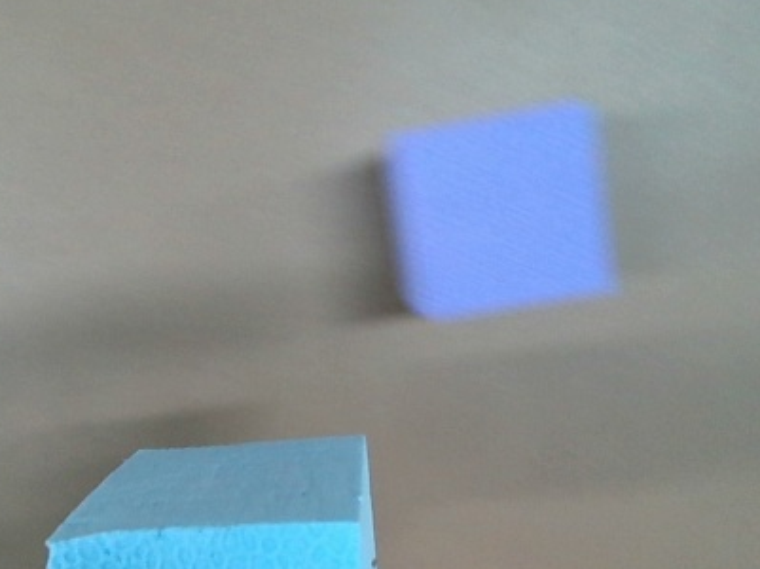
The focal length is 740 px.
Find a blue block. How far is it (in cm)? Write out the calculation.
Pixel: (495, 200)
Endpoints: (393, 227), (605, 196)
Apparent size = sqrt((605 - 393)^2 + (227 - 196)^2) = 214 px
Physical size ≈ 6.3 cm
Depth = focal length * physical size / apparent size = 740 * 6.3 / 214 = 21.8 cm
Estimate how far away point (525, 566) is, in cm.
30.8
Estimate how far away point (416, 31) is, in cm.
27.0
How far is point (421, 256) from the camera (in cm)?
22.4
